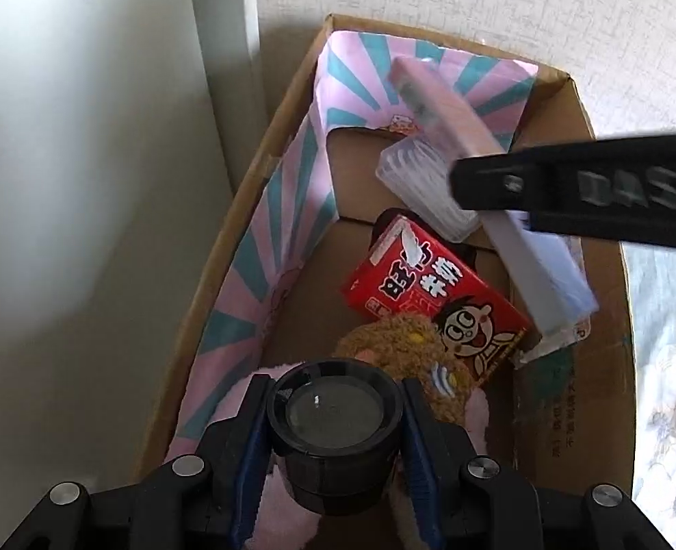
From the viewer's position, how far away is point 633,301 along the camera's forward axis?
0.888 ft

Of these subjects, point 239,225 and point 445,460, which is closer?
point 445,460

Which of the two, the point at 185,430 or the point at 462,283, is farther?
the point at 462,283

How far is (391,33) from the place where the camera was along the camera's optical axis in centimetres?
24.7

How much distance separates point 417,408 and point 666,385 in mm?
271

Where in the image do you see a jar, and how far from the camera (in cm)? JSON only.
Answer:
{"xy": [334, 410], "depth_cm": 10.4}

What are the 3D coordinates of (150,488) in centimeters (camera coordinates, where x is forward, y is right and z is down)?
(6.8, -3.6, 4.1)

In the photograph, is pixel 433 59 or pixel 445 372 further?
pixel 433 59

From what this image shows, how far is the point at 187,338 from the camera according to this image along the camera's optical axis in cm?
13.8

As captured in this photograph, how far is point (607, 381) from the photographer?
0.144m

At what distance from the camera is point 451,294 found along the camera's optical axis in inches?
7.64

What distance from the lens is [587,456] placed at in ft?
0.468

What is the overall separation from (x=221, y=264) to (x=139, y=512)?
104 millimetres

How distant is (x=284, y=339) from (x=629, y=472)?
0.615 ft

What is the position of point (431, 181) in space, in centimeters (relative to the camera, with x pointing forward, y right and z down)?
(27.9, 6.4, -6.5)

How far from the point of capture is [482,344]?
201 millimetres

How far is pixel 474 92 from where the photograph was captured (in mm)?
261

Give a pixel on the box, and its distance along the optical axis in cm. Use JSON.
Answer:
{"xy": [575, 410], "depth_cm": 16.1}

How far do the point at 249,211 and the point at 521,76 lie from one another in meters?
0.207
